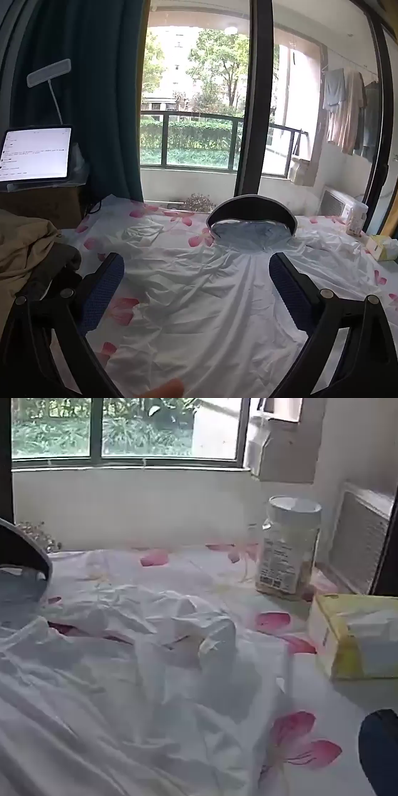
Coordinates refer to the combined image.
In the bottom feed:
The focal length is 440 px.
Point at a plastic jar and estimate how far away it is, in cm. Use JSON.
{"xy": [287, 544], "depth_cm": 49.6}
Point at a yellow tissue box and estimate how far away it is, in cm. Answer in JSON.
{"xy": [376, 632], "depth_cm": 37.2}
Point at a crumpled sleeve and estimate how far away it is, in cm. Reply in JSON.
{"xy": [197, 636], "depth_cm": 44.6}
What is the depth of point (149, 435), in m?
2.089
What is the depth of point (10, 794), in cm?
26.0
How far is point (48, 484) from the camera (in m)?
1.926
